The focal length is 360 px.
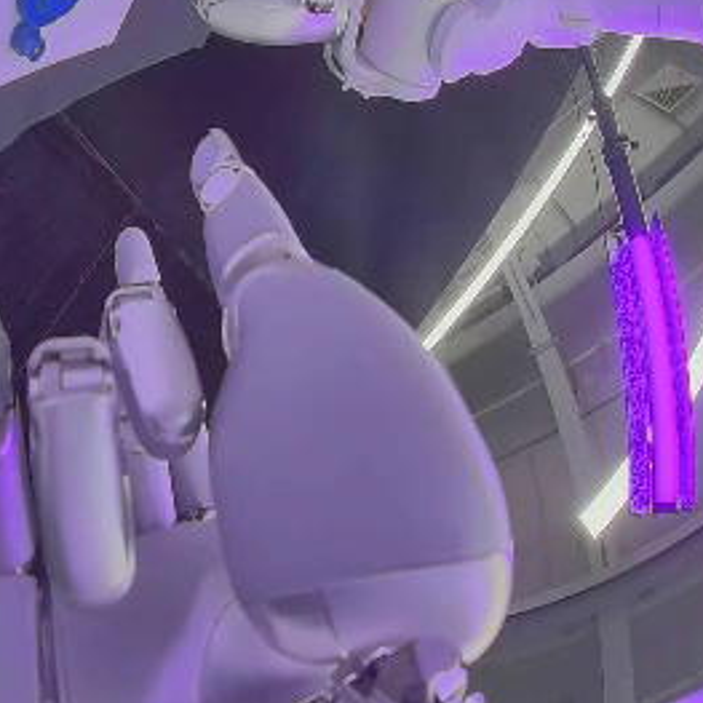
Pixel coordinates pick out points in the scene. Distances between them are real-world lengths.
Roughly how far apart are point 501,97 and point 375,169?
53.8 cm

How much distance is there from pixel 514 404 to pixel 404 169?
87.57 inches

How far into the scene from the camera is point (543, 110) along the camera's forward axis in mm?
1252

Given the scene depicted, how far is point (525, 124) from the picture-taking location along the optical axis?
125.9 cm

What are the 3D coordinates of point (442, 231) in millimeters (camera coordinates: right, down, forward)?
(361, -357, 1374)

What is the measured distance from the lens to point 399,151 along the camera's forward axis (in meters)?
1.173

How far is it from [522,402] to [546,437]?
0.297 meters

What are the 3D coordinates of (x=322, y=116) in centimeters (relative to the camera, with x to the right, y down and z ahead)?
(-6.6, -58.5, 104.0)

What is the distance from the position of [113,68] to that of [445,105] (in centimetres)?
108.8

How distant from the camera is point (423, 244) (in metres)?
1.380

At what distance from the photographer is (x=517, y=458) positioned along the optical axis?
114.37 inches

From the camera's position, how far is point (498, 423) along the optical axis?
2971 mm

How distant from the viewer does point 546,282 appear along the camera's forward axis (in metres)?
2.906

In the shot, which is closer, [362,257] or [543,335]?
[362,257]

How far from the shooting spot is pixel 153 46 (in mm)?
399

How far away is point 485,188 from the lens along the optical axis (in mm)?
1336

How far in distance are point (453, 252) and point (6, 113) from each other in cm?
144.4

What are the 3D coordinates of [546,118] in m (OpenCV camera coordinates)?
(0.826, -0.690, 1.270)

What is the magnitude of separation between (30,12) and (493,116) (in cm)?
140.3

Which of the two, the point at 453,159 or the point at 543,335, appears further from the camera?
the point at 543,335
